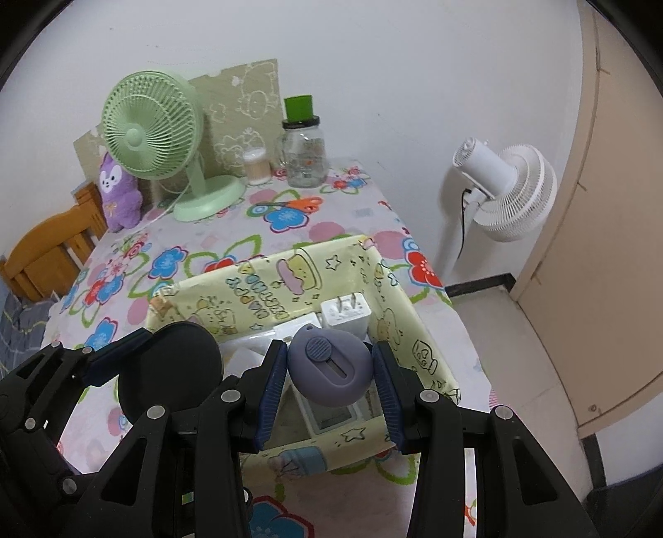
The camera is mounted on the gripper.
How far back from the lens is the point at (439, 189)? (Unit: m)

0.692 m

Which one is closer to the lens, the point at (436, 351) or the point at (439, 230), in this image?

the point at (436, 351)

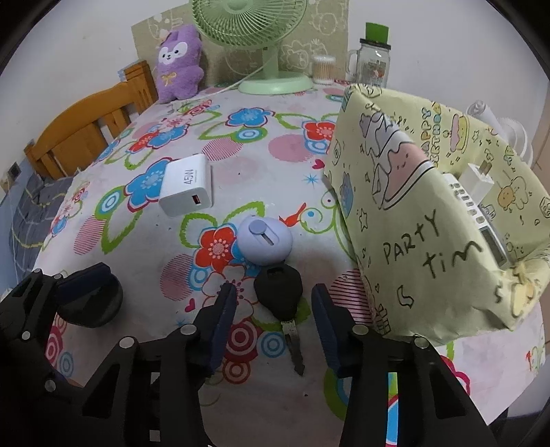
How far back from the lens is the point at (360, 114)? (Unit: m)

0.098 m

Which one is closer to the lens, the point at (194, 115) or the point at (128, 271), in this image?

the point at (128, 271)

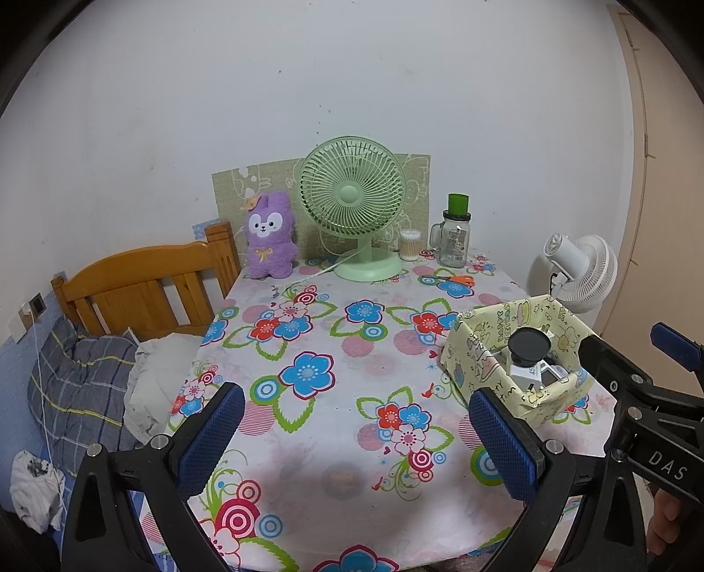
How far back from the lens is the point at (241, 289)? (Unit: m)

0.626 m

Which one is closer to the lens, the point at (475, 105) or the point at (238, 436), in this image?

the point at (238, 436)

